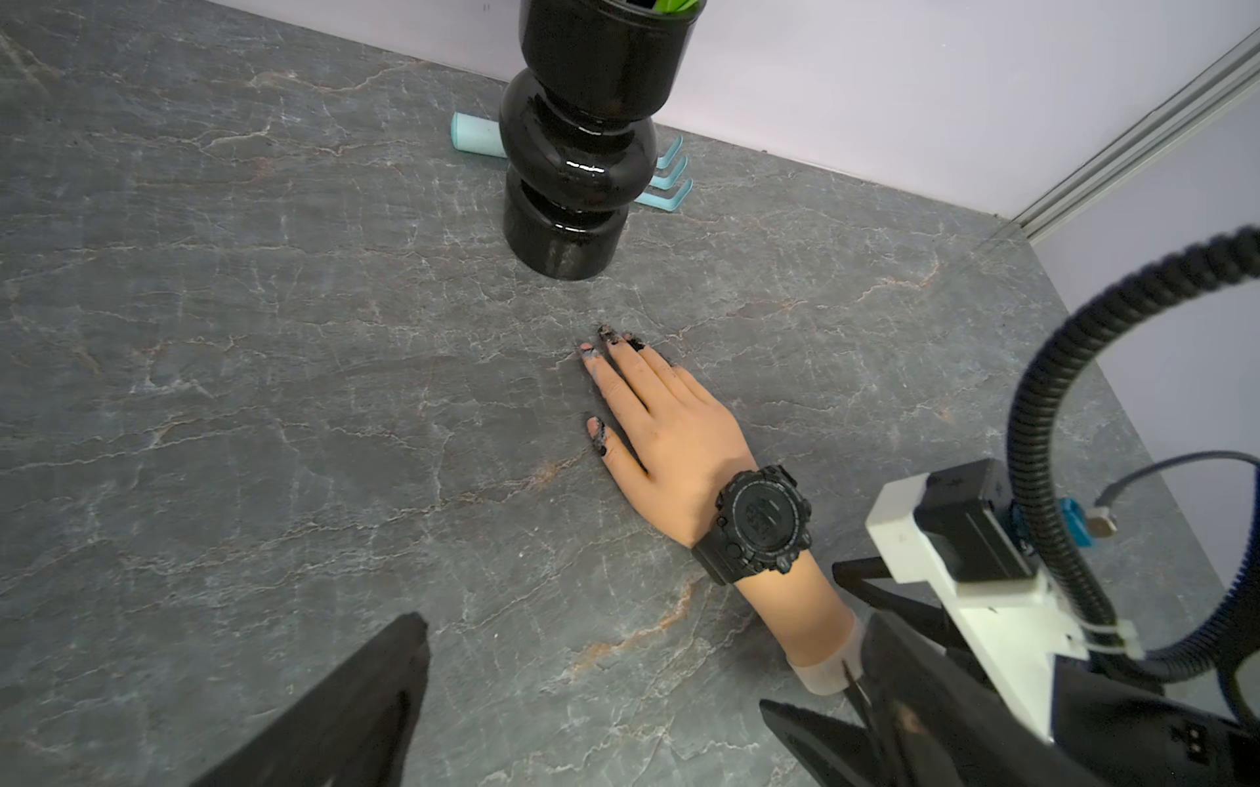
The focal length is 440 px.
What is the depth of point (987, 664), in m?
0.16
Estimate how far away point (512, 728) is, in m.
0.22
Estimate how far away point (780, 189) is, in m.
0.49
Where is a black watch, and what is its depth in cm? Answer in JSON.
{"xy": [761, 521], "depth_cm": 24.5}
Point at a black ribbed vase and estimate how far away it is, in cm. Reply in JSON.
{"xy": [578, 158], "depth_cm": 26.5}
